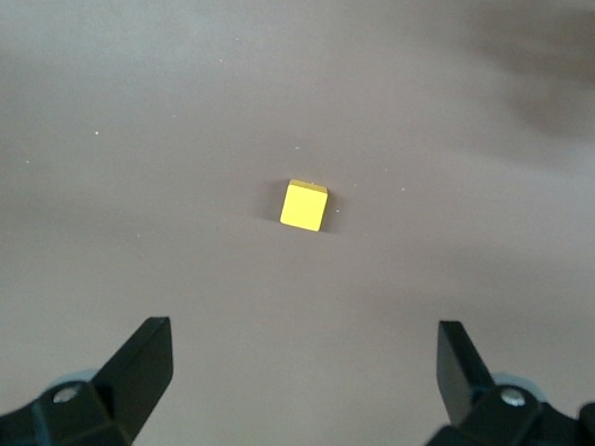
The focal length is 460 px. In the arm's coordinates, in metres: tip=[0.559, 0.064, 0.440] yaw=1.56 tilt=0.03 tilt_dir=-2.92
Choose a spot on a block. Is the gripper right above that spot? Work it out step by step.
Block: at (306, 199)
Spot straight below the gripper: (330, 182)
Offset right in the picture ≈ -0.030 m
Offset up in the picture ≈ -0.015 m
Picture right, in the arm's axes = (cos(yaw), sin(yaw)) = (cos(1.56), sin(1.56)) = (0.011, 1.000)
Picture up, in the arm's axes = (-sin(yaw), cos(yaw)) = (-1.000, 0.011)
Move = offset right × picture right + offset up × picture up = -0.030 × (0.011, 1.000) + (-0.015) × (-1.000, 0.011) = (0.015, -0.030) m
Goal = tip + move = (0.559, 0.064) + (0.015, -0.030) = (0.574, 0.034) m
Distance to move = √(0.015² + (-0.030)²) = 0.034 m
Lined up (within 0.02 m)? 0.034 ≥ 0.02, so no
